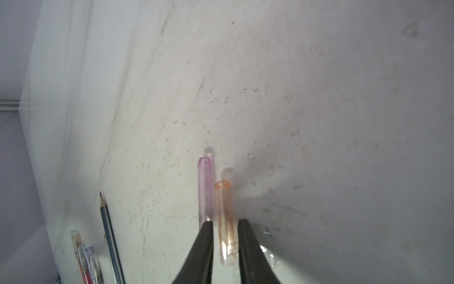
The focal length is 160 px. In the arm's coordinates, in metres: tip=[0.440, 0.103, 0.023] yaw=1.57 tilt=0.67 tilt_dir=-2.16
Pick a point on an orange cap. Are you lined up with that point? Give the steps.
Orange cap: at (223, 201)
Going straight down, the gripper lands at: (228, 225)
Error right in the image ~ -0.004 m
Error up in the image ~ 0.013 m
Image right, in the arm's axes = (cos(yaw), sin(yaw)) = (cos(1.57), sin(1.57)) = (0.001, 1.000)
Image up, in the arm's axes = (-sin(yaw), cos(yaw)) = (-1.000, 0.001)
Move = error right * image right + error up * image up = -0.004 * (0.001, 1.000) + 0.013 * (-1.000, 0.001) = (-0.013, -0.004) m
Target = tip + move = (0.440, 0.103) + (-0.013, -0.004) = (0.427, 0.099) m
Length of the move = sqrt((-0.013)**2 + (-0.004)**2) = 0.014 m
Lined up (within 0.02 m)? 0.014 < 0.02, so yes
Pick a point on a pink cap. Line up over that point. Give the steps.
Pink cap: at (205, 187)
Going straight down, the gripper lands at: (228, 225)
Error right in the image ~ -0.018 m
Error up in the image ~ 0.019 m
Image right, in the arm's axes = (cos(yaw), sin(yaw)) = (cos(1.57), sin(1.57)) = (0.001, 1.000)
Image up, in the arm's axes = (-sin(yaw), cos(yaw)) = (-1.000, 0.001)
Move = error right * image right + error up * image up = -0.018 * (0.001, 1.000) + 0.019 * (-1.000, 0.001) = (-0.019, -0.018) m
Target = tip + move = (0.440, 0.103) + (-0.019, -0.018) = (0.421, 0.085) m
Length of the move = sqrt((-0.019)**2 + (-0.018)**2) = 0.026 m
Lined up before the move (within 0.02 m)? 0.026 >= 0.02, so no
